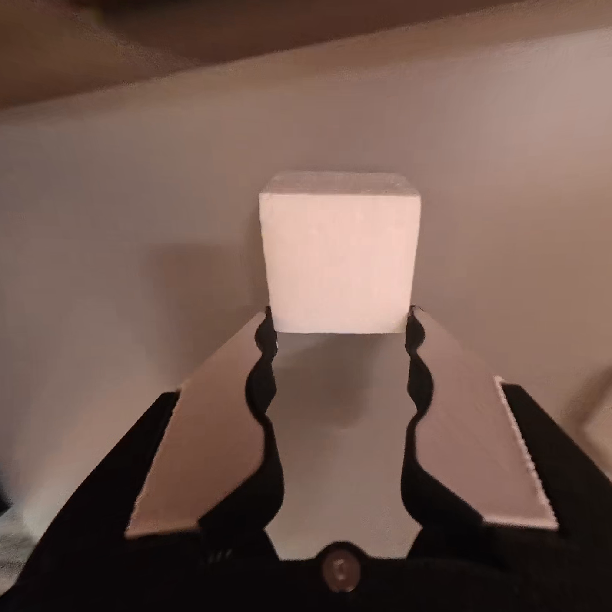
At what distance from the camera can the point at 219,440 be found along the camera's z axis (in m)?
0.077

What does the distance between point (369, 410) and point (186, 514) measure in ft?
0.478

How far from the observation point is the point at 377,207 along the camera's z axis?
11.5cm

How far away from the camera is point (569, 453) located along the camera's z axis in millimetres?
66

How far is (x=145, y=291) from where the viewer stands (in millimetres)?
198

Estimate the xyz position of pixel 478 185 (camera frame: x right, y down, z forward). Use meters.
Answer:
(0.075, -0.051, 0.149)

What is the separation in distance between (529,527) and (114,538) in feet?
0.234

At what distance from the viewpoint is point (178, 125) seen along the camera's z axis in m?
0.169

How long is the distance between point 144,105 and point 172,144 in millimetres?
17

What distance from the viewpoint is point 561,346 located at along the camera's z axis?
15.9 centimetres

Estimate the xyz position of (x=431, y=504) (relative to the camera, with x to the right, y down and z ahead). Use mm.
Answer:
(25, 40, 64)

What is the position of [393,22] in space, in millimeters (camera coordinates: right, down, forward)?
(36, -109, 147)

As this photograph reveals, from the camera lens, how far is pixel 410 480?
0.228ft

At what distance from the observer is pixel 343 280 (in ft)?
0.408

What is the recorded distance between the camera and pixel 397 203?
4.48 inches

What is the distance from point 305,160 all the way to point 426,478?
139 millimetres
